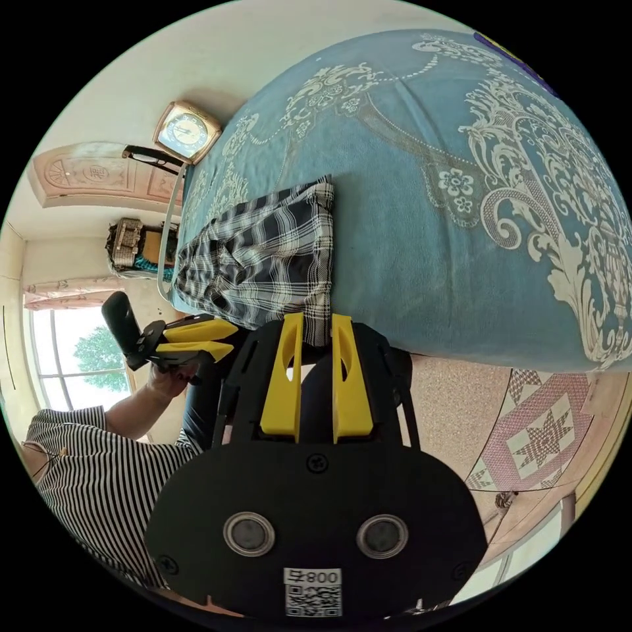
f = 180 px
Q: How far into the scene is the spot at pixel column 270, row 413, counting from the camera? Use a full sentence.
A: Looking through the camera, the spot at pixel column 270, row 413 is about 63 mm away.
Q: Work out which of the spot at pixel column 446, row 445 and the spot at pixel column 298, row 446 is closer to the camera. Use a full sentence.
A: In the depth comparison of the spot at pixel column 446, row 445 and the spot at pixel column 298, row 446, the closer one is the spot at pixel column 298, row 446.
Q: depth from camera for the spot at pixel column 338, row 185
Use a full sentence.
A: In camera coordinates, the spot at pixel column 338, row 185 has a depth of 205 mm.
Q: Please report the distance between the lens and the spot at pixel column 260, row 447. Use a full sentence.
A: From the lens, the spot at pixel column 260, row 447 is about 47 mm away.
